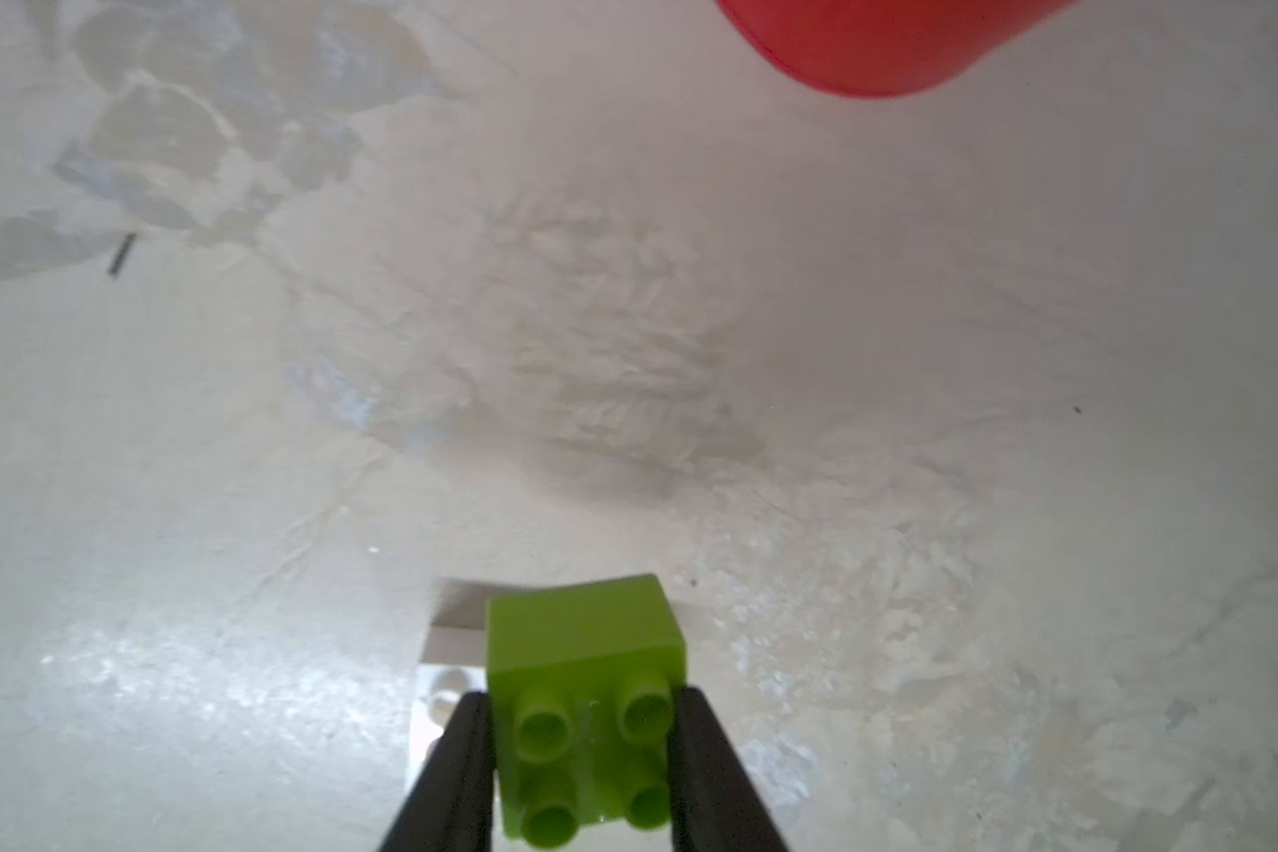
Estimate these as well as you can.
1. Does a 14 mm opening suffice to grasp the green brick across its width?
No
